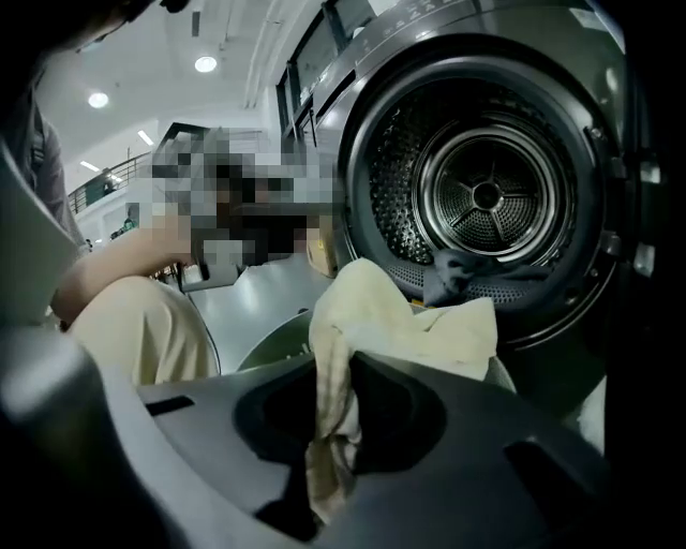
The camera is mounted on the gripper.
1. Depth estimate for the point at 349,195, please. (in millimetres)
347mm
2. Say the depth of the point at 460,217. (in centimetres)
54.1cm
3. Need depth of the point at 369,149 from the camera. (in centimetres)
28.0cm
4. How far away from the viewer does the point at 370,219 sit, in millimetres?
384mm
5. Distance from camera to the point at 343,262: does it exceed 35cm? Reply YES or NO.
YES
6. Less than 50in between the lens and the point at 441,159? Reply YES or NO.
YES
